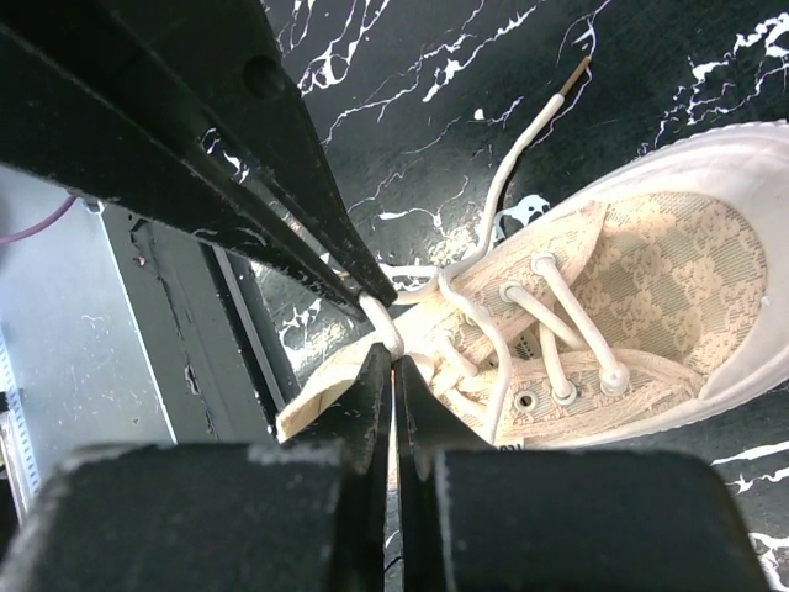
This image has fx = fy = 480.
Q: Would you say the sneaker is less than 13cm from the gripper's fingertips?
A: Yes
